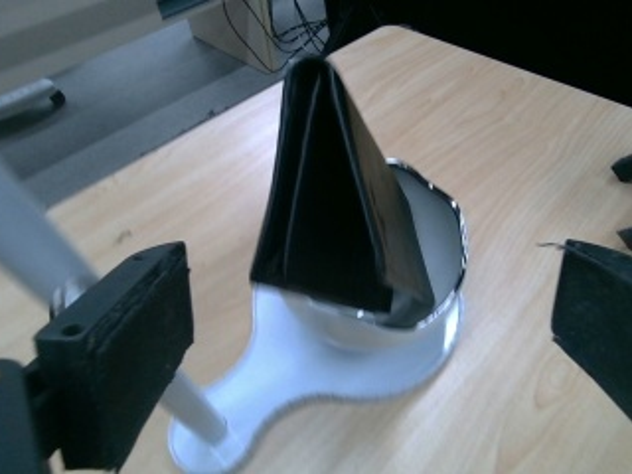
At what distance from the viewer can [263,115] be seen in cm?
54.1

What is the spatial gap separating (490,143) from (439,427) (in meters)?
0.318

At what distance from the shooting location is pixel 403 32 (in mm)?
653

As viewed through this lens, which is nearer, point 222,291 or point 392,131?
point 222,291

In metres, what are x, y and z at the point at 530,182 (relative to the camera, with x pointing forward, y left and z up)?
(0.429, -0.218, 0.055)

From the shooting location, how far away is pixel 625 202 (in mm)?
402

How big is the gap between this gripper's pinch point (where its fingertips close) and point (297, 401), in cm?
21.7

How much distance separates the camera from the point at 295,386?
30.3cm

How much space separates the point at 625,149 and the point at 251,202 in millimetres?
403

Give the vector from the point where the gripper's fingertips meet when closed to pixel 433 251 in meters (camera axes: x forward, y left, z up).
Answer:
(0.212, -0.077, -0.004)

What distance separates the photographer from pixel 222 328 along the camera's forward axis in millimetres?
351

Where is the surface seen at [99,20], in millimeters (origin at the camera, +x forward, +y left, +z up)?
(1296, 650, 651)

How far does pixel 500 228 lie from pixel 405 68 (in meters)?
0.298

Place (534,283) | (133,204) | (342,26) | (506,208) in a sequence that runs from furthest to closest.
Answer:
1. (342,26)
2. (133,204)
3. (506,208)
4. (534,283)

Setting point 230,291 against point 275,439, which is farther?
point 230,291

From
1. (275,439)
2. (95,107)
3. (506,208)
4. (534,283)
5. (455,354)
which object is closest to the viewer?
(275,439)

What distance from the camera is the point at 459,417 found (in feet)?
0.955

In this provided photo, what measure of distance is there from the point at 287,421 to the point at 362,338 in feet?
0.295

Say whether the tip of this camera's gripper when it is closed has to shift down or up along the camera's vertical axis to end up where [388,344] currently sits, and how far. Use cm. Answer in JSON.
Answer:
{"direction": "down", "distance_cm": 6.0}

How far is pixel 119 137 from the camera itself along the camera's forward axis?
1525 millimetres

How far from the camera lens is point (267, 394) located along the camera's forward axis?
30.1 cm

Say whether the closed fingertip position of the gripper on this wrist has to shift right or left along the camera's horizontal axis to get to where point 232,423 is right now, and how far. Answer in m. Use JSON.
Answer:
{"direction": "left", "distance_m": 0.069}

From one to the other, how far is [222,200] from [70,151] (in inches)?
51.69

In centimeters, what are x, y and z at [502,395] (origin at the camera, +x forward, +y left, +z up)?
(29.7, -13.2, -11.2)

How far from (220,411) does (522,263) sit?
27.4 cm

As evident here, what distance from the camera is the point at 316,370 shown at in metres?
0.310

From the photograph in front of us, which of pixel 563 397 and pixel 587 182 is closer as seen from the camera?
pixel 563 397
